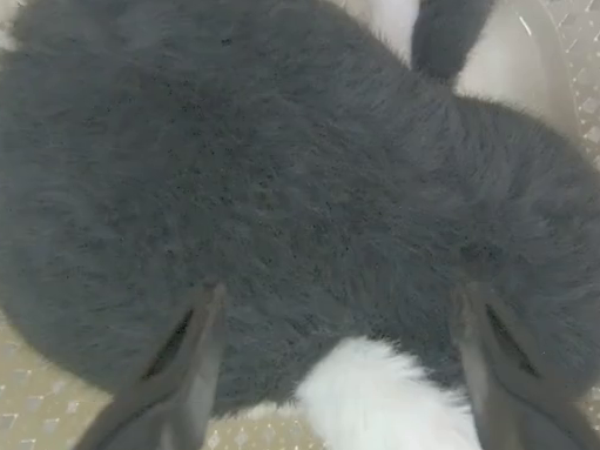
**Where along the depth axis is the plush toy at (264, 173), counting from the camera?**
0.156 meters

**distance camera the point at (412, 412)**
0.156 meters

**i need the depth for the point at (499, 233)**
0.164 meters

**Determine whether the point at (327, 389) or the point at (552, 5) is closer to the camera.**
The point at (327, 389)

**Say the depth of the point at (231, 210).**
0.157 meters

**What's the distance from my viewpoint to the point at (519, 175)?**
0.168 meters

